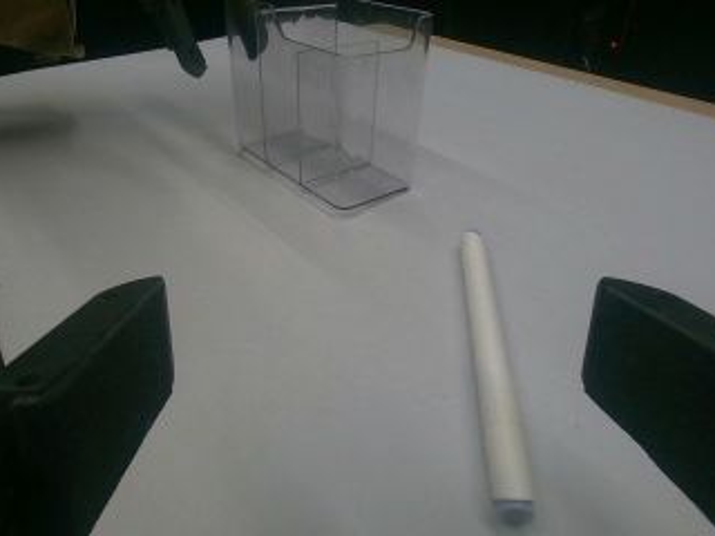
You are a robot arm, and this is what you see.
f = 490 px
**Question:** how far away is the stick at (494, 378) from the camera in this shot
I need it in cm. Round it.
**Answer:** It's 18 cm away.

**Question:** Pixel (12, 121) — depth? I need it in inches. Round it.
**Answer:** Around 16 in.

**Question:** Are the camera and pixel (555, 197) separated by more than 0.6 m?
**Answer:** no

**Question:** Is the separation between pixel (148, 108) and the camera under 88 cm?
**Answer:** yes

